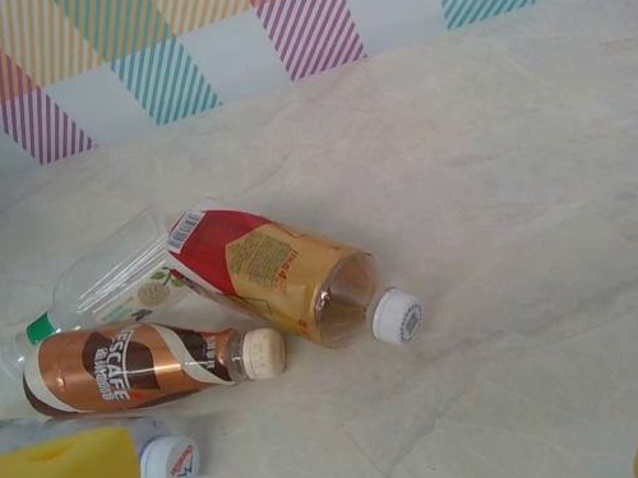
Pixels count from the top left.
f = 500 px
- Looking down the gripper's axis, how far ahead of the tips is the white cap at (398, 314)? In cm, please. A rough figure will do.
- 17 cm forward.
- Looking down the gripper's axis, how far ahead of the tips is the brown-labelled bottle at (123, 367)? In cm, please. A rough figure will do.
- 18 cm forward.
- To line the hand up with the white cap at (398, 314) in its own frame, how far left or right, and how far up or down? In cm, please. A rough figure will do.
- In the tool frame, pointing the fingers straight at the white cap at (398, 314) calls for a shift of 1 cm right and 8 cm down.
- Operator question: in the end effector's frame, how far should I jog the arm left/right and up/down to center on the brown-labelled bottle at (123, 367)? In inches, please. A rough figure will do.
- The gripper should go 6 in left and 5 in down.
